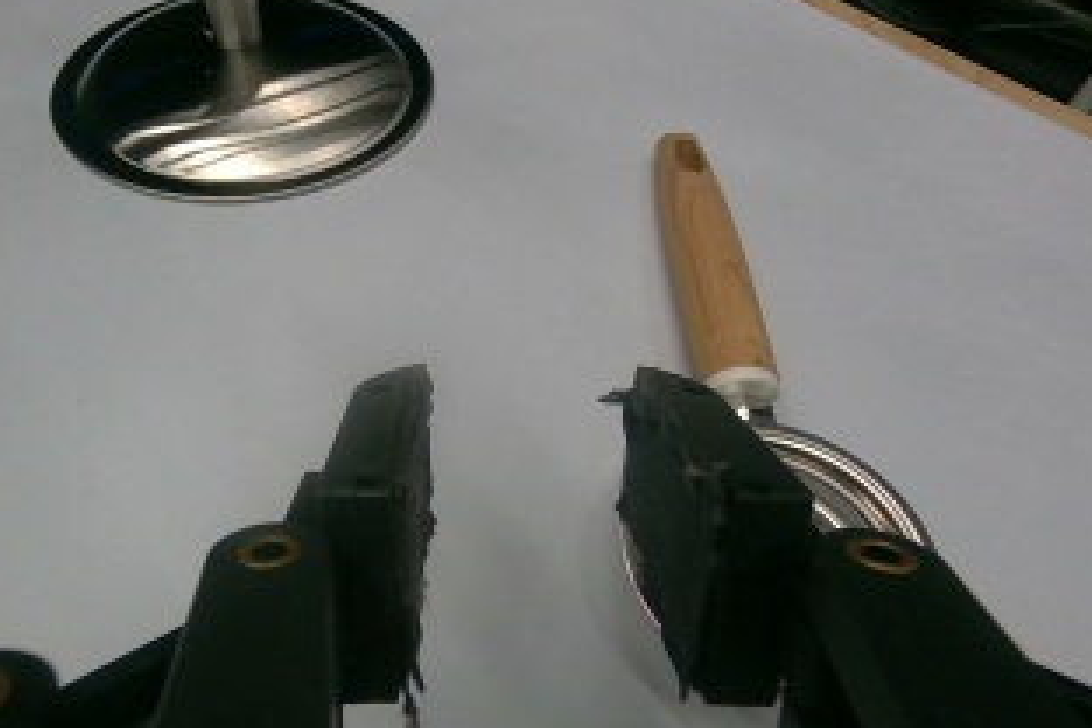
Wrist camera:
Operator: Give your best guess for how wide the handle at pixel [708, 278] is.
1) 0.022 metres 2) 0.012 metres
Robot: 1) 0.022 metres
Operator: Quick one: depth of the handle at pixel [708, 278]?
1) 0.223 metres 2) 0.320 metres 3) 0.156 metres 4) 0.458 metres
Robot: 1) 0.223 metres
